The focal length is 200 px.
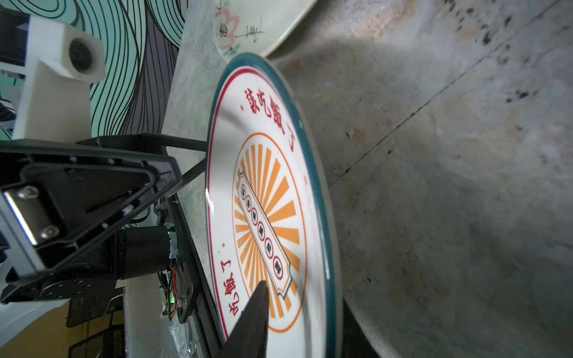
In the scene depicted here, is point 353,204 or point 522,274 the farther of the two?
point 353,204

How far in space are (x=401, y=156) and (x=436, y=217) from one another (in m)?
0.03

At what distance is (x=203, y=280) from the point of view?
246 millimetres

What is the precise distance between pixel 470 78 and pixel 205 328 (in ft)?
1.00

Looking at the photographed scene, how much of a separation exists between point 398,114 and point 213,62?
0.27m

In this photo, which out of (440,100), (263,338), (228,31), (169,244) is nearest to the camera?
(263,338)

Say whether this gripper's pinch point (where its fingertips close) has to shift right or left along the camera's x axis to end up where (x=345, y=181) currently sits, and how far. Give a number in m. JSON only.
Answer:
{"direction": "right", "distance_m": 0.031}

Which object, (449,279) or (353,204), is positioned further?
(353,204)

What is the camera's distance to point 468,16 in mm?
85

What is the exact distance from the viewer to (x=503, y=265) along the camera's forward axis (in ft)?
0.24

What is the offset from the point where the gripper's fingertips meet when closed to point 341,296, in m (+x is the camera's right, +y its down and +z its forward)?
(0.014, -0.018, -0.037)

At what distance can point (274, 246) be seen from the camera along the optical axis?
4.87 inches

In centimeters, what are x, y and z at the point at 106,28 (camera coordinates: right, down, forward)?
(-35.3, -25.7, 37.4)

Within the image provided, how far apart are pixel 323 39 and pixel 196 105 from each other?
241mm

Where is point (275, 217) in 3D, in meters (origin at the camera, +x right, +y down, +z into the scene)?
(-0.011, 0.024, 0.121)

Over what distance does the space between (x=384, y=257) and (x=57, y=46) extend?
233 millimetres

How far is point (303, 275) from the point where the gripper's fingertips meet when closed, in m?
0.008

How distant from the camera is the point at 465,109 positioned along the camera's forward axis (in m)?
0.08

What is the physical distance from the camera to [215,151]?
189 mm

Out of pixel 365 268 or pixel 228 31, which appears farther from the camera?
pixel 228 31

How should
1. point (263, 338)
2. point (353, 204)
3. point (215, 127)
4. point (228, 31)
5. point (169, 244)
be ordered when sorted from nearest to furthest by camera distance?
point (263, 338) < point (353, 204) < point (215, 127) < point (228, 31) < point (169, 244)

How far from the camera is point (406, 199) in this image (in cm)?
9.6

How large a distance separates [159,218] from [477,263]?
424 millimetres

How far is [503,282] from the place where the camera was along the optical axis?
0.236 feet

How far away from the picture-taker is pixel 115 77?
414mm

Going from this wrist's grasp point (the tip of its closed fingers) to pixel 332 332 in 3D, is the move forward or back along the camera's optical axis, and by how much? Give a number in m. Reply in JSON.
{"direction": "back", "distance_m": 0.036}

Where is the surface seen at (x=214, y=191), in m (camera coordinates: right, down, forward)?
(-0.077, 0.014, 0.194)
